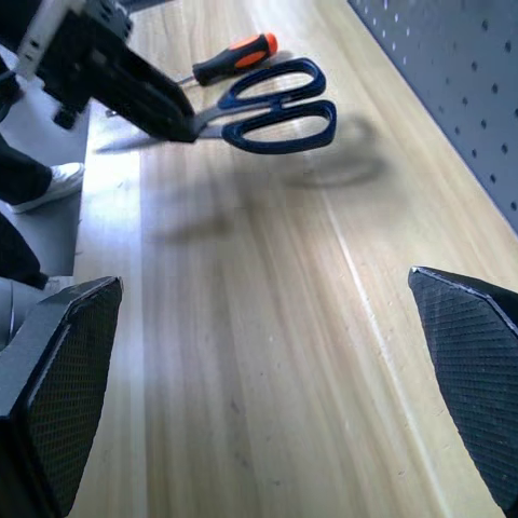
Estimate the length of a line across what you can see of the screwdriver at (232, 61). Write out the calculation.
True span ~ 8.5 cm
Edge pixels: (195, 80), (275, 40)
Apparent span = sqrt((275 - 195)**2 + (80 - 40)**2) = 89 px
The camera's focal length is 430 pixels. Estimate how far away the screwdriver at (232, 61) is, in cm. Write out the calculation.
Depth = focal length * true span / apparent span = 430 * 8.5 / 89 = 41.1 cm
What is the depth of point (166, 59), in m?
0.466
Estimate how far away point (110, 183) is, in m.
0.362
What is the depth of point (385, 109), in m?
0.335
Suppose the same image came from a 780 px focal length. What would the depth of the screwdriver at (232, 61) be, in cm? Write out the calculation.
Depth = focal length * true span / apparent span = 780 * 8.5 / 89 = 74.5 cm
